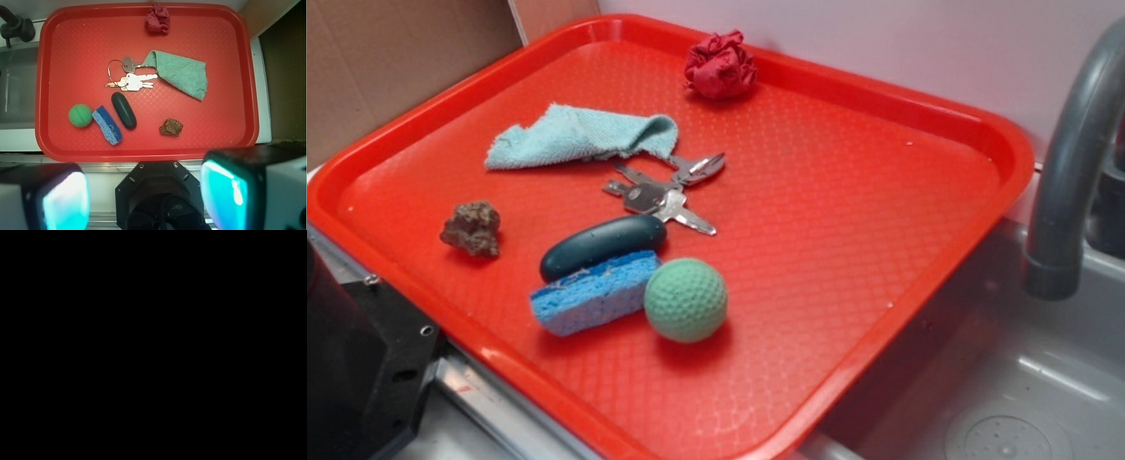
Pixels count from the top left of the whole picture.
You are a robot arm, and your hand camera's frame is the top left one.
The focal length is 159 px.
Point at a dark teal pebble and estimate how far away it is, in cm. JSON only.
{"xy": [123, 110], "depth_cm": 27.1}
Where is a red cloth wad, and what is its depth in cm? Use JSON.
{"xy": [158, 19], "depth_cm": 29.1}
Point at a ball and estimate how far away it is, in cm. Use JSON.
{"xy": [80, 115], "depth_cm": 25.1}
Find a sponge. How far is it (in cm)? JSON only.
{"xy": [107, 125], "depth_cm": 26.2}
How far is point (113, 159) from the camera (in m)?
0.275
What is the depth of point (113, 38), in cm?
30.3
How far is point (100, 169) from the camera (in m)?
0.283
